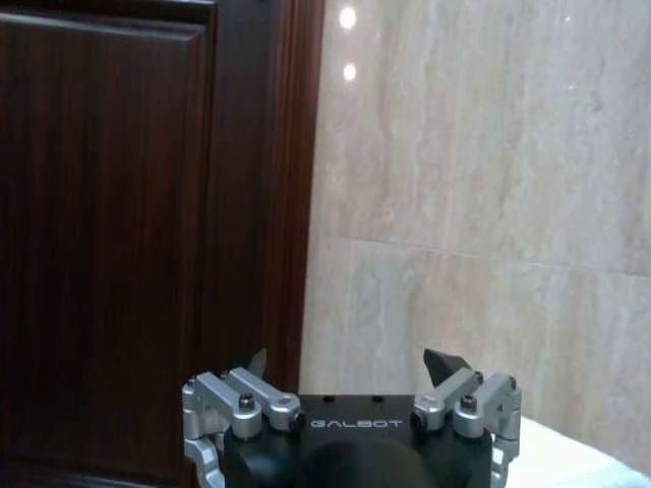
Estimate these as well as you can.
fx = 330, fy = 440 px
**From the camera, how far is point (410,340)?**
17 in

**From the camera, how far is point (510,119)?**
17 in

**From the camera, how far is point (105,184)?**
22 in

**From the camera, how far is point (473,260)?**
17 in

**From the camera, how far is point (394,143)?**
17 in

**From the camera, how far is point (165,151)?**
21 in

